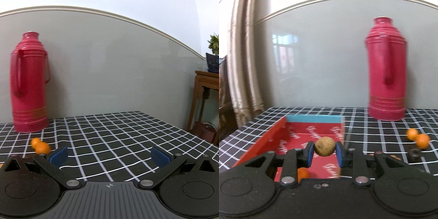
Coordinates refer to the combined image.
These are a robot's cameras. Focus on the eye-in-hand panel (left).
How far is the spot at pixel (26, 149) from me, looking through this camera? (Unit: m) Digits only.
0.274
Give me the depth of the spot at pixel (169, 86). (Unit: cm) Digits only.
83.1
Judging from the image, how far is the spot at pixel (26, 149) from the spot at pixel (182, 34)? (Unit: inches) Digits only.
50.2
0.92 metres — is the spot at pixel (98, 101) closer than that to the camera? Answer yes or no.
yes
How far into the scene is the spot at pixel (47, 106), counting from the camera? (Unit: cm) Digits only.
51.7
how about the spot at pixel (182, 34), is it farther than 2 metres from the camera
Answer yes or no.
no
